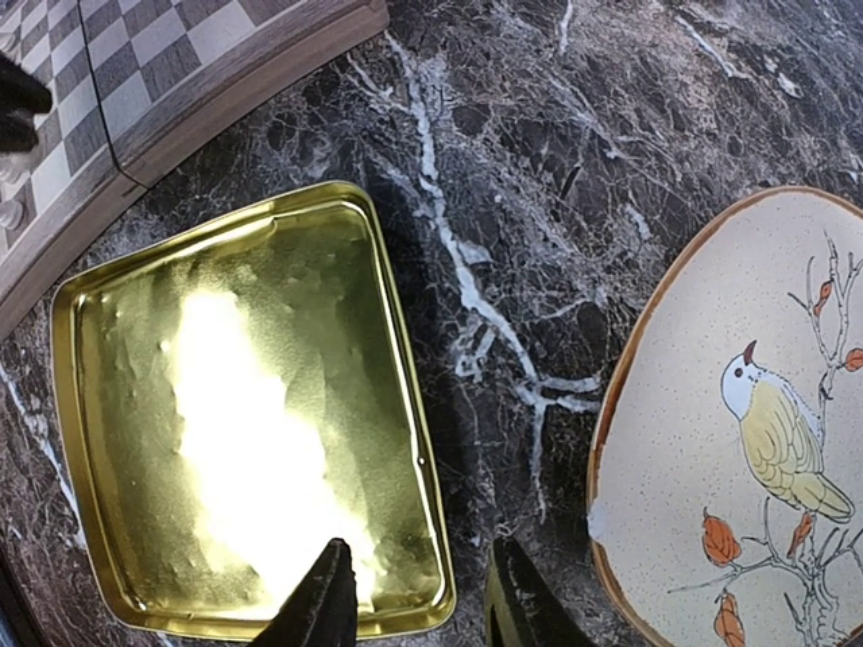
tool tip to the gold tray seen at (240, 407) (centimeters)	11.0
lateral gap from the gripper to the painted bird seen at (780, 430) (centimeters; count right as positive)	14.1
the painted bird seen at (780, 430) offset from fingertips along pointing direction (centimeters)	4.7
